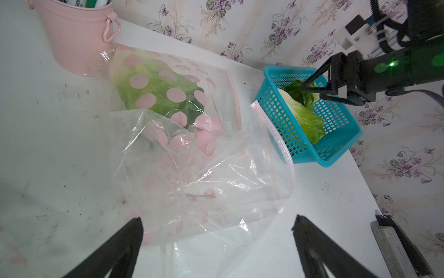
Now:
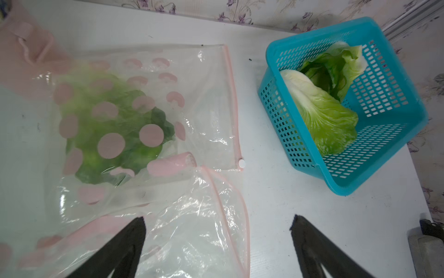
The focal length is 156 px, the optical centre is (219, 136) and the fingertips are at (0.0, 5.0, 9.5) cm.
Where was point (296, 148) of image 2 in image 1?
[290, 138]
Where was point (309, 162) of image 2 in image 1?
[302, 146]
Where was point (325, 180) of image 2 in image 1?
[313, 156]
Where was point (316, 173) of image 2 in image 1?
[306, 156]
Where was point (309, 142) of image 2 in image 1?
[300, 130]
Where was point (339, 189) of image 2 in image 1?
[323, 162]
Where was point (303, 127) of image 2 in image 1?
[294, 120]
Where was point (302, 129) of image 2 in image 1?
[294, 121]
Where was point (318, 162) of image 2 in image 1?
[307, 143]
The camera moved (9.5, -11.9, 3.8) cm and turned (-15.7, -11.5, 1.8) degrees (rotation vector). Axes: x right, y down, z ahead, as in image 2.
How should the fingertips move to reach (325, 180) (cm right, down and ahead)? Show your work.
In image 1: (313, 156)
Lens distortion: small
Without the rotation = (313, 156) rotated by (15.7, 11.5, -1.8) degrees = (363, 109)
Disparity in y = 109 - 180 = -71 px
Pixels from centre = 109 - 136 = -27 px
Depth = (focal length · move down - pixels from centre · move ahead) / disparity = (156 · (-11.9) - (-27) · 3.8) / (-71) = (-1856.4 - (-102.6)) / (-71) = -1753.8 / (-71) = 24.7 cm
Right of the camera ≈ 16.8 cm
Down from the camera ≈ 6.5 cm
Offset = (right, down, depth) - fingertips = (16.8, 6.5, 24.7) - (0.0, 5.0, 9.5) = (16.8, 1.5, 15.2) cm
Would closing now pinch that exact spot? no
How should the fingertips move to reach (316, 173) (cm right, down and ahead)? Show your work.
In image 1: (306, 156)
Lens distortion: small
Without the rotation = (306, 156) rotated by (15.7, 11.5, -1.8) degrees = (354, 109)
Disparity in y = 109 - 173 = -64 px
Pixels from centre = 109 - 136 = -27 px
Depth = (focal length · move down - pixels from centre · move ahead) / disparity = (156 · (-11.9) - (-27) · 3.8) / (-64) = (-1856.4 - (-102.6)) / (-64) = -1753.8 / (-64) = 27.4 cm
Right of the camera ≈ 17.2 cm
Down from the camera ≈ 6.1 cm
Offset = (right, down, depth) - fingertips = (17.2, 6.1, 27.4) - (0.0, 5.0, 9.5) = (17.2, 1.1, 17.9) cm
Would closing now pinch that exact spot? no
